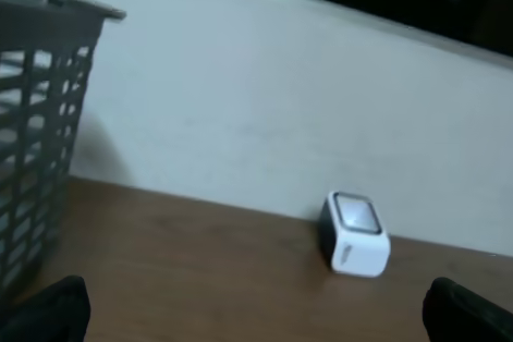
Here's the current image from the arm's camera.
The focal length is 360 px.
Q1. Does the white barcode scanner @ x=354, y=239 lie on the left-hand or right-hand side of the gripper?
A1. right

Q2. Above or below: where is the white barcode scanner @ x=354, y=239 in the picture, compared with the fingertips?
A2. above

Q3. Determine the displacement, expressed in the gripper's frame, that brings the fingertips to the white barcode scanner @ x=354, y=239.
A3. right by 14.6 cm, down by 24.1 cm, forward by 35.0 cm

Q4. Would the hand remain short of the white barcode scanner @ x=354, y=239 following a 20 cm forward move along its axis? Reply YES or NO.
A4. YES

